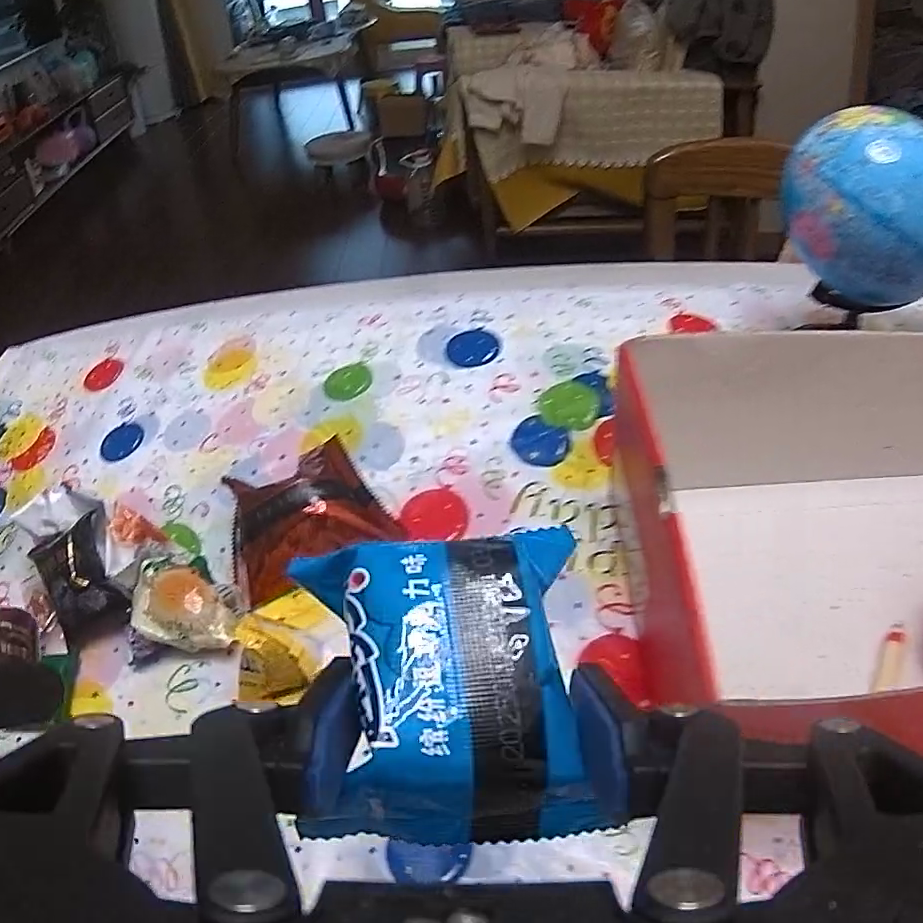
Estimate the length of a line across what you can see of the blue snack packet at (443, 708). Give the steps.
True span ≈ 5.6 cm
Endpoints: (431, 542), (453, 843)
Span in pixels = √((453 - 431)² + (843 - 542)²) = 302 px
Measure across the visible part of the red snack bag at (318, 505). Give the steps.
True span ≈ 8.2 cm
Endpoints: (235, 545), (365, 484)
Span in pixels = √((365 - 235)² + (545 - 484)²) = 144 px
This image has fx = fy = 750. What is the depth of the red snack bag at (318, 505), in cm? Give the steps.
Distance = focal length × true span / span in pixels = 750 × 8.2 / 144 = 42.7 cm
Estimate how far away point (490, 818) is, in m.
0.119
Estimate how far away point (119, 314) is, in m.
2.171
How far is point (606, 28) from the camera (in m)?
1.934
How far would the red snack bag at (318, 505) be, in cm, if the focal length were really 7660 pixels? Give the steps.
Distance = focal length × true span / span in pixels = 7660 × 8.2 / 144 = 436.2 cm
